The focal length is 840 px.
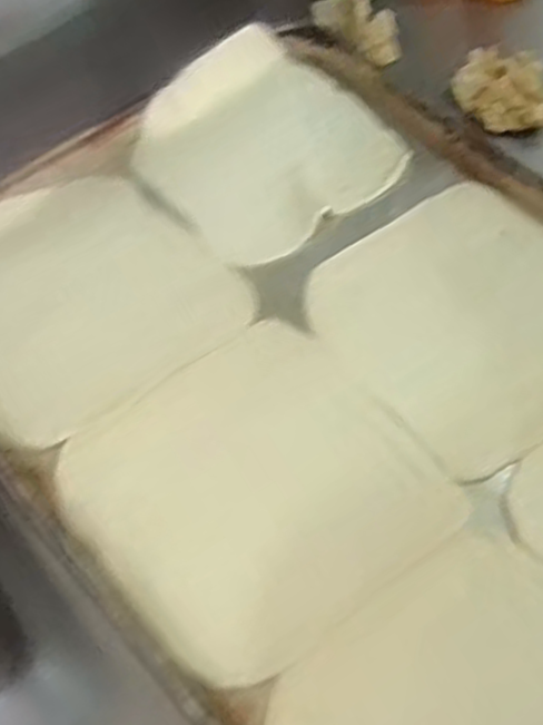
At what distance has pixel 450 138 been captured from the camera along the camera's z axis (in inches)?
25.22

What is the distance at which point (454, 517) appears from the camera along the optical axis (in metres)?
0.492

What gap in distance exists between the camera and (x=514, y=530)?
482mm

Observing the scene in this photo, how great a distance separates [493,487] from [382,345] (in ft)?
0.400

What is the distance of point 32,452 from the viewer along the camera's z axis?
539mm

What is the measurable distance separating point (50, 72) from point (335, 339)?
1.618ft

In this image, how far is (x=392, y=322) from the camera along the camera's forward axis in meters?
0.569

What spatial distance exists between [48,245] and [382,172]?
0.246 m

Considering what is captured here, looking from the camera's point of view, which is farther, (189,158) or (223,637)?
(189,158)

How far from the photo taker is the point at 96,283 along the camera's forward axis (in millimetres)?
608

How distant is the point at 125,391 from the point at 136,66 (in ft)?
1.695

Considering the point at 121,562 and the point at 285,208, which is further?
the point at 285,208

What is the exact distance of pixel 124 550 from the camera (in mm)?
498

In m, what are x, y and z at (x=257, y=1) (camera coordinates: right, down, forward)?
(-0.013, -0.426, 1.013)

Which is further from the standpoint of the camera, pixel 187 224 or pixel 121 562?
pixel 187 224

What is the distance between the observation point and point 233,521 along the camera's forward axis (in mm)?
505

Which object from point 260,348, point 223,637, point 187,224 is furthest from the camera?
point 187,224

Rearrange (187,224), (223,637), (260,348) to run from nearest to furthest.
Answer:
(223,637) < (260,348) < (187,224)

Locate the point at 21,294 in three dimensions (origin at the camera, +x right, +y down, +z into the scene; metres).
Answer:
(-0.167, -0.046, 0.605)

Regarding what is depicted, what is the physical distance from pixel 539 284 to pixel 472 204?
8.6 centimetres

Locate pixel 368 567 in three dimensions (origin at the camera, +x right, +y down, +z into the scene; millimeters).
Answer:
(58, 120, 490)

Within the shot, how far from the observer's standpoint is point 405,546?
492 millimetres

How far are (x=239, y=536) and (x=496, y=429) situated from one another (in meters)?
0.173
